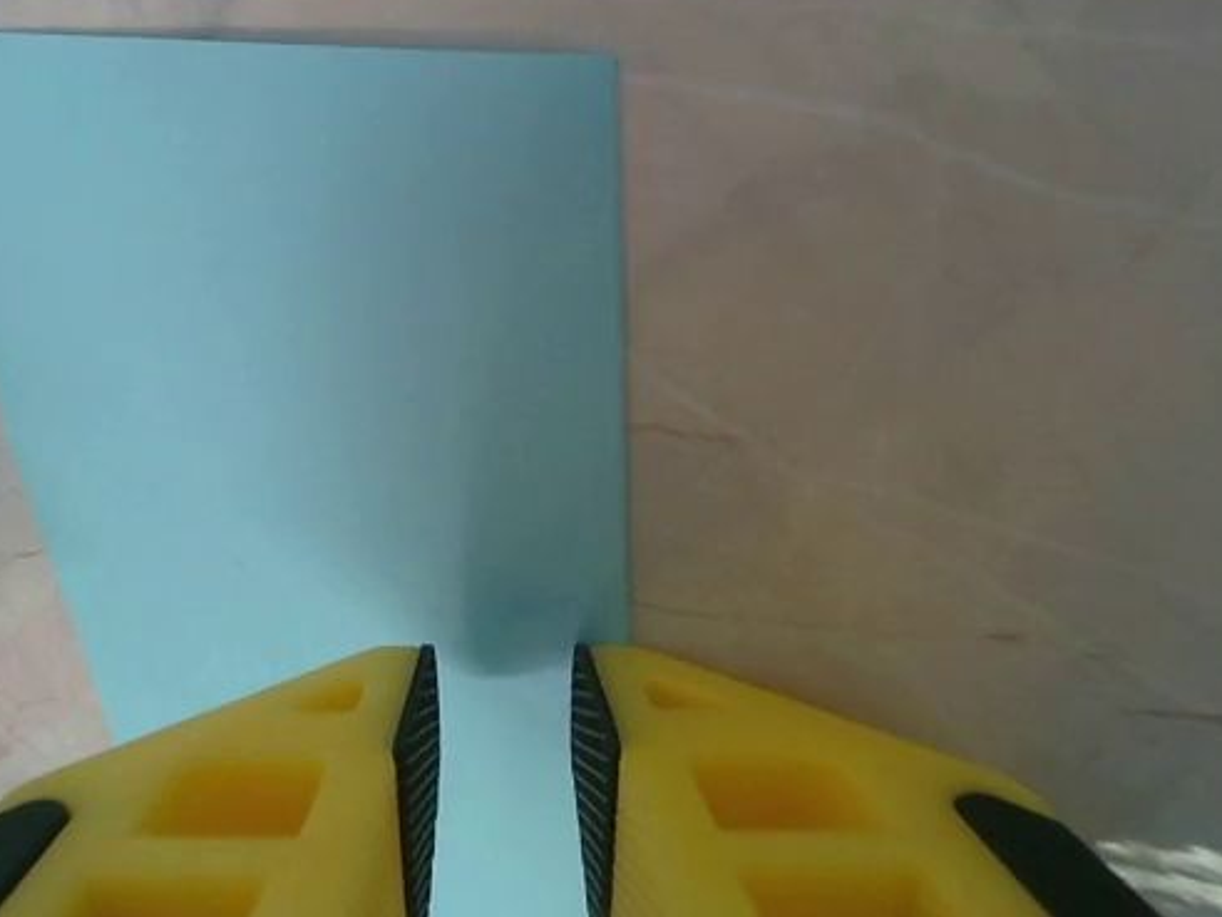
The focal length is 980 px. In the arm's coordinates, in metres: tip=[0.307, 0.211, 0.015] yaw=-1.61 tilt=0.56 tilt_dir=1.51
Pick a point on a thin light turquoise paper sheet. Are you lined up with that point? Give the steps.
Thin light turquoise paper sheet: pixel (291, 291)
Going straight down, the gripper lands at: (536, 654)
Error right in the picture ~ -0.026 m
Error up in the picture ~ 0.034 m
Picture right, in the arm's axes = (cos(yaw), sin(yaw)) = (cos(-1.61), sin(-1.61)) = (-0.039, -0.999)
Picture up, in the arm's axes = (-sin(yaw), cos(yaw)) = (0.999, -0.039)
Move = error right * picture right + error up * picture up = -0.026 * (-0.039, -0.999) + 0.034 * (0.999, -0.039) = (0.035, 0.025) m
New position = tip + move = (0.307, 0.211) + (0.035, 0.025) = (0.342, 0.236) m
Distance to move = sqrt(0.035**2 + 0.025**2) = 0.043 m
Lined up (within 0.02 m)? 0.043 >= 0.02, so no
